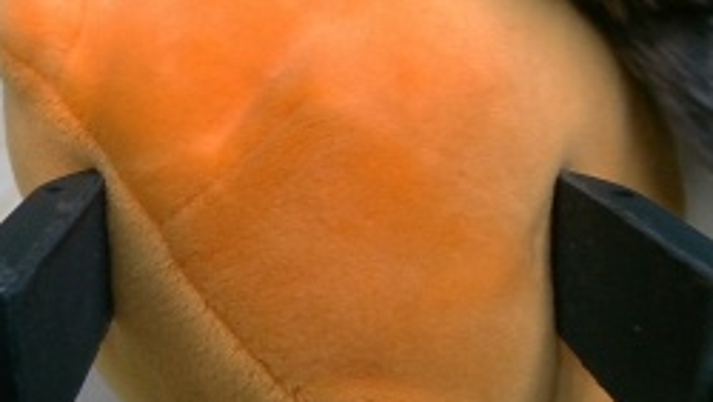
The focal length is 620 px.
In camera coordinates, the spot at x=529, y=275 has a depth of 9.2 cm.
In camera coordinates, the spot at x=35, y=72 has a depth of 8.7 cm.
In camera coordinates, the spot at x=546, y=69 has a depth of 9.4 cm.
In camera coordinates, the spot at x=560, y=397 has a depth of 9.9 cm.
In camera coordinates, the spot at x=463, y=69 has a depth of 8.8 cm.
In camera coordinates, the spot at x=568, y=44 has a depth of 9.8 cm.
